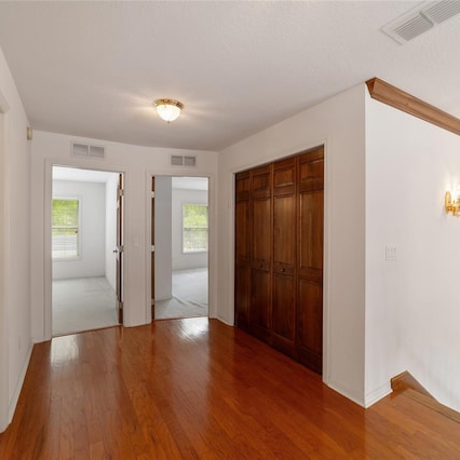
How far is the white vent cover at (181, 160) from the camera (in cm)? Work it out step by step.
Edge pixels: (170, 160), (196, 161)
Actual size: about 37.4 cm
Apparent size = sqrt((196 - 170)^2 + (161 - 160)^2) = 26 px
Focal length: about 290 px
Distance from the camera = focal length * actual size / apparent size = 290 * 37.4 / 26 = 417.2 cm
